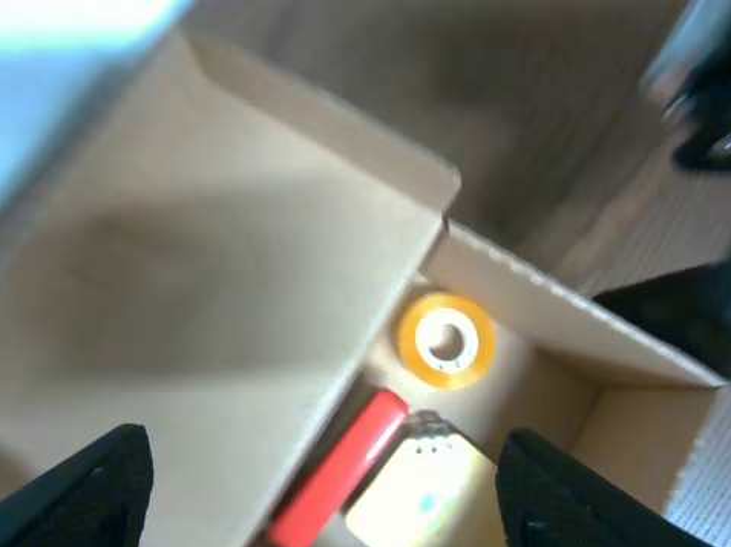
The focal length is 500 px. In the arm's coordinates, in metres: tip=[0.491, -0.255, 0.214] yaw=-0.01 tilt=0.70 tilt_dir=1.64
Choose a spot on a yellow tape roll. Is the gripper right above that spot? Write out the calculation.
Yellow tape roll: at (442, 313)
Going straight down, the gripper lands at: (342, 415)
Error right in the image ~ 0.062 m
Error up in the image ~ 0.063 m
Image right, in the arm's axes = (cos(yaw), sin(yaw)) = (cos(-0.01), sin(-0.01)) = (1.000, -0.010)
Image up, in the arm's axes = (-sin(yaw), cos(yaw)) = (0.010, 1.000)
Move = error right * image right + error up * image up = 0.062 * (1.000, -0.010) + 0.063 * (0.010, 1.000) = (0.063, 0.062) m
Target = tip + move = (0.491, -0.255) + (0.063, 0.062) = (0.554, -0.193) m
Length of the move = sqrt(0.063**2 + 0.062**2) = 0.088 m
Lined up (within 0.02 m)? 0.088 >= 0.02, so no
